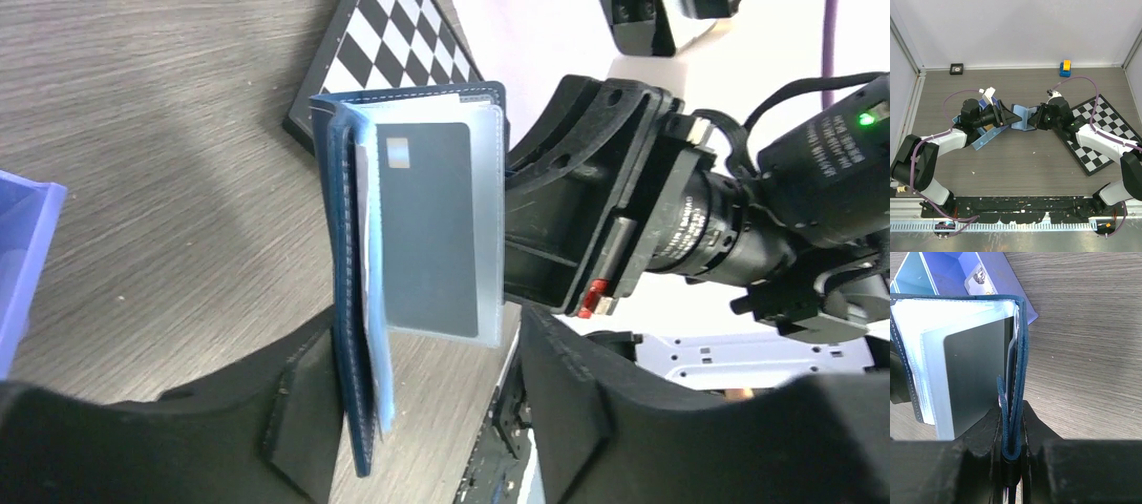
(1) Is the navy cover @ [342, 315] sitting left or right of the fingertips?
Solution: left
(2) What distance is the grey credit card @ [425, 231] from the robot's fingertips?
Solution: 3 centimetres
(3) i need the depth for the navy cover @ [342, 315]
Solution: 11 centimetres
